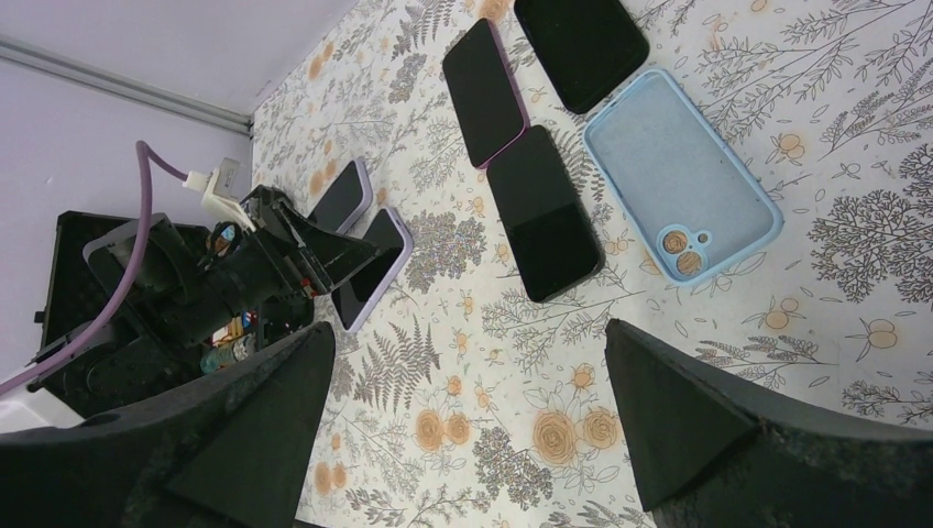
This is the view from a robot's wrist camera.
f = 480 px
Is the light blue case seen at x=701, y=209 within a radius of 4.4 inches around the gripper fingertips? No
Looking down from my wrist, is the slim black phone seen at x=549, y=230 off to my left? No
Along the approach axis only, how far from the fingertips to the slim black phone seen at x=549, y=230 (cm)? Roughly 19.1 centimeters.
